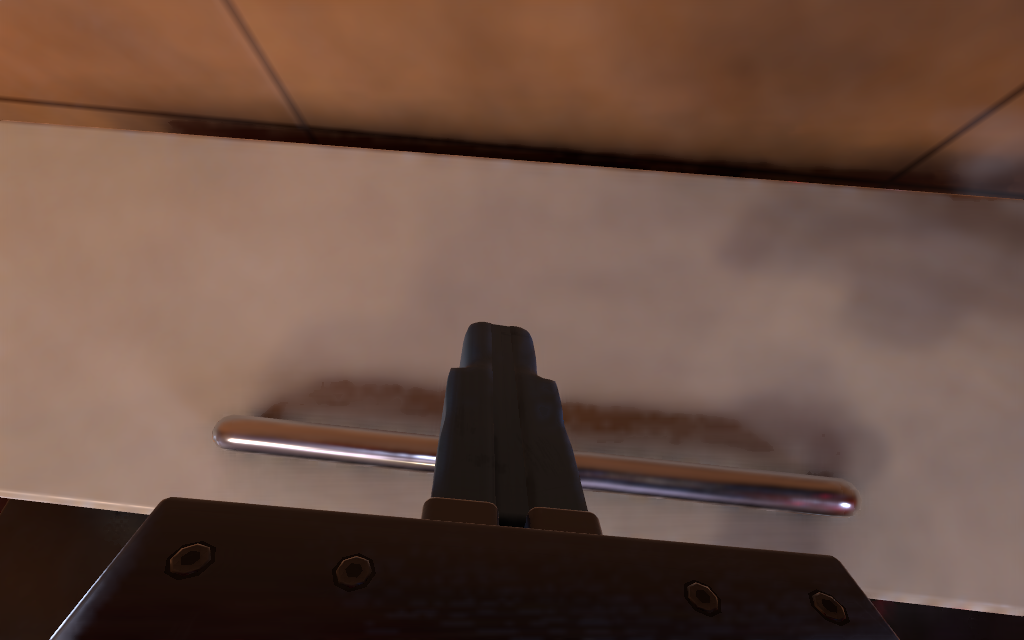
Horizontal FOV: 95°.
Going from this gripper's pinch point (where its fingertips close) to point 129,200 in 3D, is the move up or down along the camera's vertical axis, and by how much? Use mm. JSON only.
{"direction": "up", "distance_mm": 89}

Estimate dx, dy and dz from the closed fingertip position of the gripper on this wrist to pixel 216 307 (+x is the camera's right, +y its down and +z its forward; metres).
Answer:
(-0.167, -0.021, 0.124)

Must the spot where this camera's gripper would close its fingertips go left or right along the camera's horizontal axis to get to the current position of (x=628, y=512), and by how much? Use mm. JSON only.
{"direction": "right", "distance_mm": 66}

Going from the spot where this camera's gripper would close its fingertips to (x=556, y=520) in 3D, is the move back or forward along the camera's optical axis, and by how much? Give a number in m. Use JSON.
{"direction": "back", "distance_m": 0.075}

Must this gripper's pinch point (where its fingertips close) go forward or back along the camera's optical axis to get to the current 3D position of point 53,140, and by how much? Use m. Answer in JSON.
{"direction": "forward", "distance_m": 0.157}

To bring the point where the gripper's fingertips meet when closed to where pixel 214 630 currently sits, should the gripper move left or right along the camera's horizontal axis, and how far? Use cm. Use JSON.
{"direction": "left", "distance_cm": 2.3}

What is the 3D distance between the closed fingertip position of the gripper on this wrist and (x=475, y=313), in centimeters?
12.2

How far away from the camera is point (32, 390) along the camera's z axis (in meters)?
0.27

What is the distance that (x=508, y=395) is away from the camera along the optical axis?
4.41 inches

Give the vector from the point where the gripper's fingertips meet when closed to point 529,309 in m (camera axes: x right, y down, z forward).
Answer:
(0.016, -0.020, 0.120)

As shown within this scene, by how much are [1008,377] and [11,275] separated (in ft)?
1.89

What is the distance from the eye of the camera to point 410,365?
26.6 cm

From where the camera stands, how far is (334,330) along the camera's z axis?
0.892ft

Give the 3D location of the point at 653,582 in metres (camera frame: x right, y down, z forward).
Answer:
(0.018, 0.034, 0.061)

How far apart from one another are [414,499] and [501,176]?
0.20m

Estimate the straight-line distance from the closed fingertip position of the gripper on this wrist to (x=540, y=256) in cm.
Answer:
14.1

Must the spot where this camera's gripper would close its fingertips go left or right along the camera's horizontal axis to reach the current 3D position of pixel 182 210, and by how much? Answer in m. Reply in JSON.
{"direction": "left", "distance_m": 0.199}

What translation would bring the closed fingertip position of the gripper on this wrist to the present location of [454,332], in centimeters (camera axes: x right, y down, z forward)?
(-2.7, -0.7, 11.7)

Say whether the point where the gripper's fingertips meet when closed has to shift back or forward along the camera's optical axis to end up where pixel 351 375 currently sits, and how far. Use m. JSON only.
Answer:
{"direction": "forward", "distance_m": 0.112}

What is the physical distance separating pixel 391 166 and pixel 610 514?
0.24 metres
